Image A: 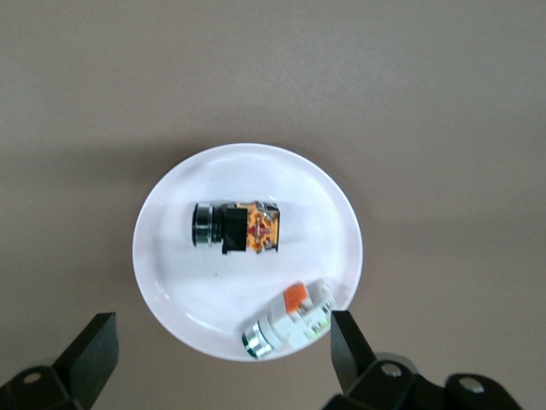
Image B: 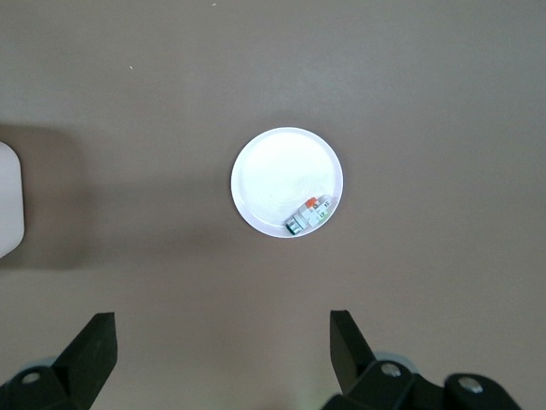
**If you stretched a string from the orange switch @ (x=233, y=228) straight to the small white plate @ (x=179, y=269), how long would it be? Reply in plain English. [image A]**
From the orange switch @ (x=233, y=228) to the small white plate @ (x=179, y=269) it is 7.2 cm.

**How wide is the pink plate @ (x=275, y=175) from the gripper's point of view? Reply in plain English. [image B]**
In reality, the pink plate @ (x=275, y=175) is 18.7 cm wide.

